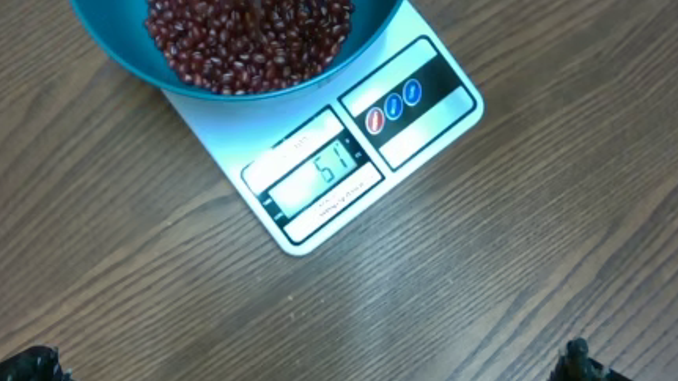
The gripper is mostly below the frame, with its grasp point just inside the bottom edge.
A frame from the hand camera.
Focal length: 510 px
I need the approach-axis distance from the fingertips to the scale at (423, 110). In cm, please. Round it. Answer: Close to 23 centimeters.
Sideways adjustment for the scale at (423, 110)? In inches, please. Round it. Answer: Should be 3 inches to the right.
